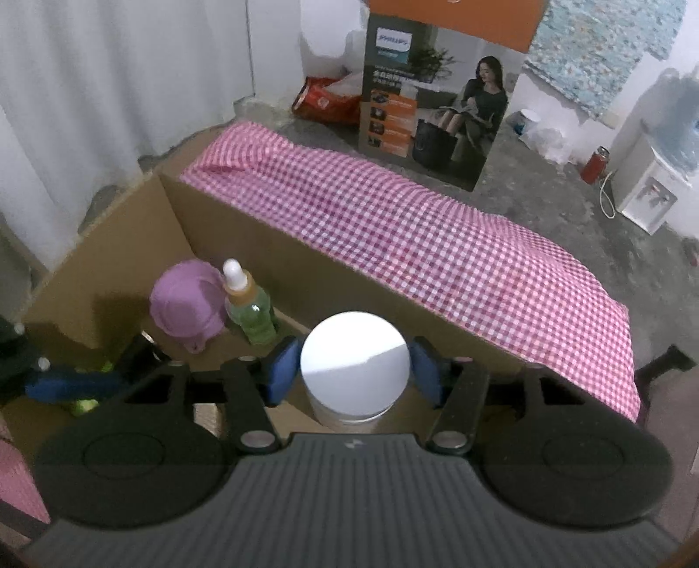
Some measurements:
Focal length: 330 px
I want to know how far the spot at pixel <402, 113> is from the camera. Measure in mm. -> It's 915 mm away.
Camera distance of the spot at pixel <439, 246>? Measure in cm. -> 30.9 cm, roughly.
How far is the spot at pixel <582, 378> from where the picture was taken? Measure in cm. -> About 24.3 cm.
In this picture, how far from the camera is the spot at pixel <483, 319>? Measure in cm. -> About 27.9 cm from the camera.
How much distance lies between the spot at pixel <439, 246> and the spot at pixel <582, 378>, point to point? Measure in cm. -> I'd say 19.8 cm.
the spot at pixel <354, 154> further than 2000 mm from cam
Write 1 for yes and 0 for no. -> 0
